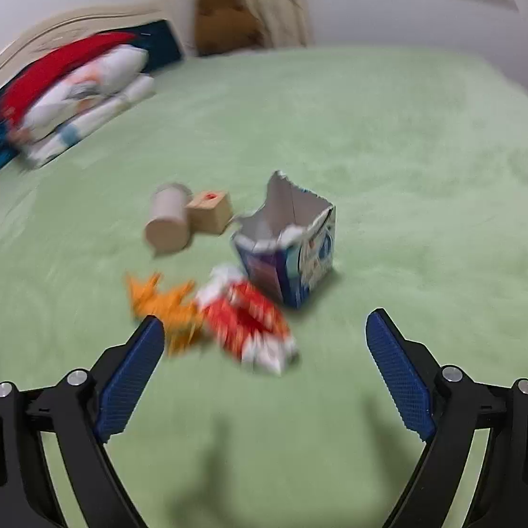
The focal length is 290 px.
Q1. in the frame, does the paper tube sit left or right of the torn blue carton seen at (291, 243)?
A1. left

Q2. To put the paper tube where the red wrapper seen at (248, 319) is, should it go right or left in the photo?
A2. right

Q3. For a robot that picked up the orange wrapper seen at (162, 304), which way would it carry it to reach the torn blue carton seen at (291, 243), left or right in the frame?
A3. right

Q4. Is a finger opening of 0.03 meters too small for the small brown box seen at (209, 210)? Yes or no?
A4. yes

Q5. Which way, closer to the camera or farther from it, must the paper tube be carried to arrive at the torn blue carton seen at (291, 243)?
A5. closer

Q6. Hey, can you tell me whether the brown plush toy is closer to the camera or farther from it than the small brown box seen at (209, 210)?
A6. farther

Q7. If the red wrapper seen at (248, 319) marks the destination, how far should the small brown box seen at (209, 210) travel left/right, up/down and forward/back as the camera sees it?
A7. right 0.045 meters / down 0.085 meters / back 0.095 meters

